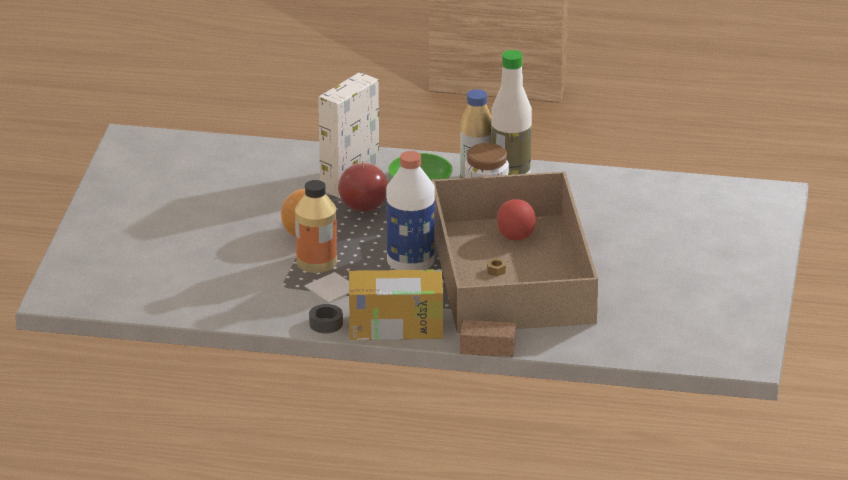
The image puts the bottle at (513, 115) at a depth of 17.2 ft.
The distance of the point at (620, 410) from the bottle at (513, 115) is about 4.4 ft.
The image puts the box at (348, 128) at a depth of 17.3 ft.
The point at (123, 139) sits 17.9 ft from the camera.
